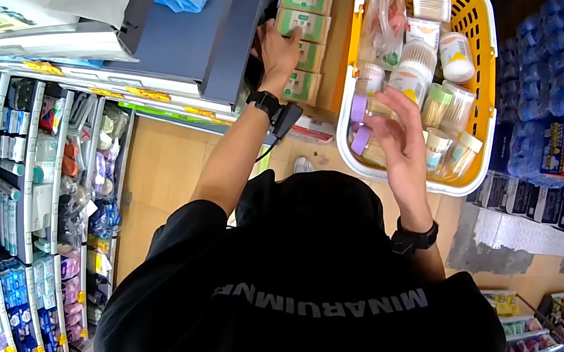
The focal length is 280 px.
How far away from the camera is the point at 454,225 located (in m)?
1.635

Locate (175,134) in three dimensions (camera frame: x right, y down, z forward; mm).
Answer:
(-660, -254, 1659)

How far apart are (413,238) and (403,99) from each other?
0.636 ft

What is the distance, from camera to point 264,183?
2.188 feet

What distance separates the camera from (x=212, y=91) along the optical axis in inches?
18.65

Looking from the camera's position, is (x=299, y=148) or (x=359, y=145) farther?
(x=299, y=148)

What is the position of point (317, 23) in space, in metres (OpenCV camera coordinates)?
(0.088, -0.329, 0.553)

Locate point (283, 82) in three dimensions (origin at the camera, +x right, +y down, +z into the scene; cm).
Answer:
(0.5, -16.9, 49.7)

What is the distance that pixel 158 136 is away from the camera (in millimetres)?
1668

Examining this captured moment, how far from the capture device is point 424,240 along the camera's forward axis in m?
0.377

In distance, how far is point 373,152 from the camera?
0.444m

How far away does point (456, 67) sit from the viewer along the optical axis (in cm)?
45.4

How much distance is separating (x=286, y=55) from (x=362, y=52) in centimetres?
16.7

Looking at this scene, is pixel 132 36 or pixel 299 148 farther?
pixel 299 148

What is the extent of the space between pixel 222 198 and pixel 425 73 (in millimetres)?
417

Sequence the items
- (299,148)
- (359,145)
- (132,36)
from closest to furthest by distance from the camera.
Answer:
(132,36)
(359,145)
(299,148)

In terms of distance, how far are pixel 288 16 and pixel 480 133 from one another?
0.469 meters

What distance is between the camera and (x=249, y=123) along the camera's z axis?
1.509ft

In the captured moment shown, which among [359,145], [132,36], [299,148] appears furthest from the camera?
[299,148]

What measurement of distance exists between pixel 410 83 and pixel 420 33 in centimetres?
14.0

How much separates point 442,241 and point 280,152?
124.9 cm

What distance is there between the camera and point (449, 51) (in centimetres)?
44.9
